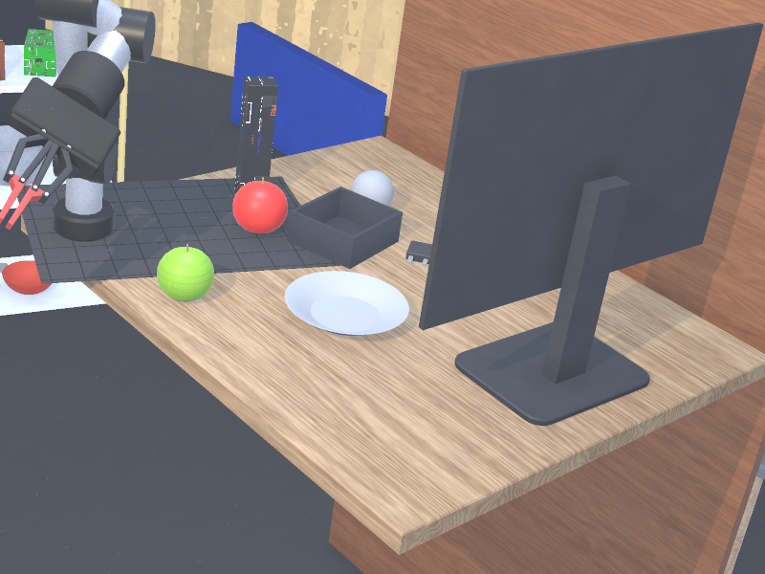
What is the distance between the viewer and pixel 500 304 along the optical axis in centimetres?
156.3

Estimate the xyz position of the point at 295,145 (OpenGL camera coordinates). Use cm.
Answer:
(-29.4, 47.8, -447.5)

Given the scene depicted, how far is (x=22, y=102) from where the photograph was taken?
61.54 inches

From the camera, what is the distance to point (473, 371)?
65.72 inches

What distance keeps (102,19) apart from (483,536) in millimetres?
1228

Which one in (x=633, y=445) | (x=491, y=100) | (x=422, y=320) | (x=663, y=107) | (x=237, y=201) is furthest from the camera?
(x=633, y=445)

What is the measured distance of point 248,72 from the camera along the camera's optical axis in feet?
15.03

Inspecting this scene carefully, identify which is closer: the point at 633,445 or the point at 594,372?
the point at 594,372

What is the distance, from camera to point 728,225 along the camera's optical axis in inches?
72.90

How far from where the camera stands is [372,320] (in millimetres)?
1760

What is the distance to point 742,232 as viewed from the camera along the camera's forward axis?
6.026ft

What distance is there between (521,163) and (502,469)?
350 millimetres

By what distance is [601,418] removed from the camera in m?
1.63

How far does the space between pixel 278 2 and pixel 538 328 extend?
11.122 ft

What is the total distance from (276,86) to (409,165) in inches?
14.29

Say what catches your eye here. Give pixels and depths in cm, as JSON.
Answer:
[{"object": "box", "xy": [256, 130], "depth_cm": 197.4}, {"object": "tray", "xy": [347, 219], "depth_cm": 201.2}]

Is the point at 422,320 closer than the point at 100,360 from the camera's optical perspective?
Yes

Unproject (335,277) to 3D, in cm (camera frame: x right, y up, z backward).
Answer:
(-6.5, 1.3, -182.0)
